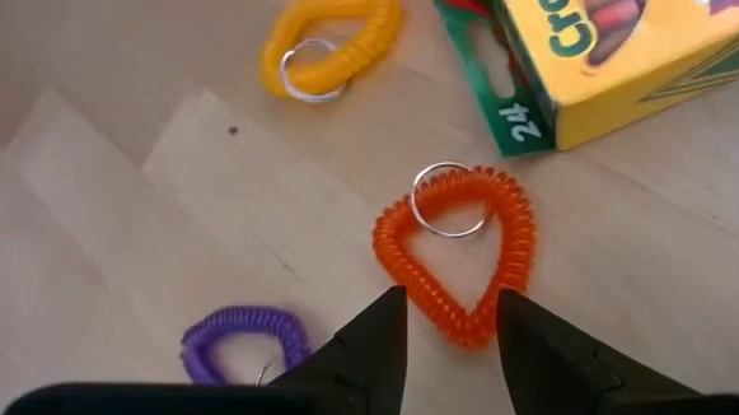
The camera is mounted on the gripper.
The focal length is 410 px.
Operator: In the wrist view, how should the gripper be shifted to sit in line with the crayon box at pixel x=636, y=57? Report lengths in m. Roughly is fine. Format: JSON Count right and up as positive.
Robot: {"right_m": 0.04, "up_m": 0.06}
Operator: depth from camera for the crayon box at pixel x=636, y=57
Report lengths in m. Roughly is fine. Format: JSON
Robot: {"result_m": 0.09}
